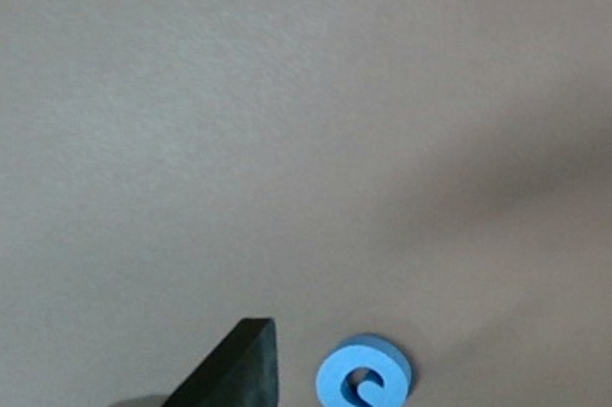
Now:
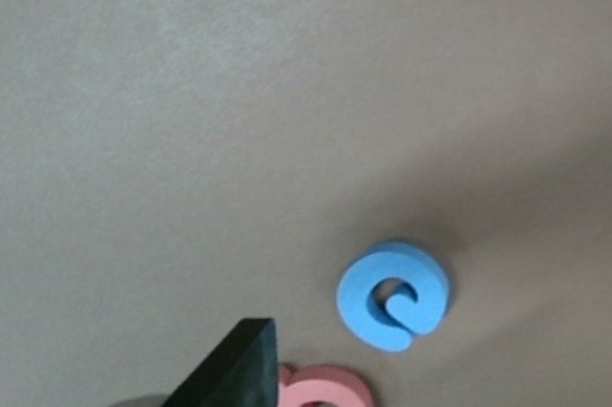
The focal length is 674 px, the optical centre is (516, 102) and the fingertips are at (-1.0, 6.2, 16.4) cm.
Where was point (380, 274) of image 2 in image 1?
[352, 364]
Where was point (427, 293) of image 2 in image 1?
[392, 380]
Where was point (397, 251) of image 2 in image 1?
[366, 345]
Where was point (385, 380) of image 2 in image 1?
out of view
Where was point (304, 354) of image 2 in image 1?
out of view
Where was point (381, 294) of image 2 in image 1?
[354, 380]
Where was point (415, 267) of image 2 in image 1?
[381, 358]
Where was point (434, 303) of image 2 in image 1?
[398, 388]
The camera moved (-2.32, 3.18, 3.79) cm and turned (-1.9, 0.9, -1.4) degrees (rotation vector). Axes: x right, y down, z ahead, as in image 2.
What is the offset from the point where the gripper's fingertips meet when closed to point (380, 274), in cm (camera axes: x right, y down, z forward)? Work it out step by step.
In image 1: (352, 364)
Lens distortion: small
Without the rotation = (352, 364) rotated by (1.9, -0.9, 1.4) degrees = (337, 335)
Parallax in y = 335 − 274 = 61 px
Pixels from centre = 335 − 102 = 233 px
Depth = (focal length × move down − pixels from centre × move ahead) / parallax = (674 × 3.18 − 233 × 3.79) / 61 = (2143.32 − 883.07) / 61 = 1260.25 / 61 = 20.7 cm
Right of the camera = (x − centre x) × depth / focal length = (380 − 516) × 20.7 / 674 = -4.2 cm
Down from the camera = (y − centre y) × depth / focal length = (274 − 102) × 20.7 / 674 = 5.3 cm
From the fingertips = (right, down, depth) − fingertips = (-4.2, 5.3, 20.7) − (-1.0, 6.2, 16.4) = (-3.2, -0.9, 4.3) cm
Between the fingers? no
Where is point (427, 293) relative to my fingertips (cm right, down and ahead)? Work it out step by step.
In image 1: (392, 380)
Lens distortion: small
Without the rotation = (392, 380) rotated by (1.9, -0.9, 1.4) degrees = (376, 352)
Parallax in y = 352 − 293 = 59 px
Pixels from centre = 352 − 102 = 250 px
Depth = (focal length × move down − pixels from centre × move ahead) / parallax = (674 × 3.18 − 250 × 3.79) / 59 = (2143.32 − 947.5) / 59 = 1195.82 / 59 = 20.3 cm
Right of the camera = (x − centre x) × depth / focal length = (427 − 516) × 20.3 / 674 = -2.7 cm
Down from the camera = (y − centre y) × depth / focal length = (293 − 102) × 20.3 / 674 = 5.8 cm
From the fingertips = (right, down, depth) − fingertips = (-2.7, 5.8, 20.3) − (-1.0, 6.2, 16.4) = (-1.7, -0.4, 3.9) cm
Between the fingers? no
